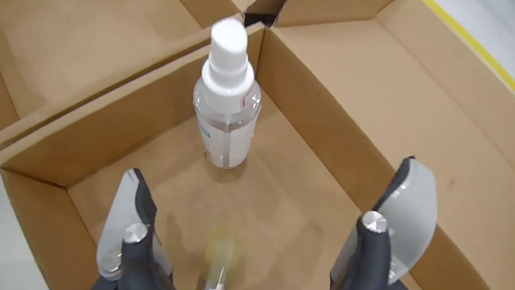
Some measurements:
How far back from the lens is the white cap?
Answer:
Approximately 10.8 cm.
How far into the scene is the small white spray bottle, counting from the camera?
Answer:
Approximately 11.8 cm.
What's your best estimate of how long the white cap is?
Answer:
Approximately 4.6 cm.
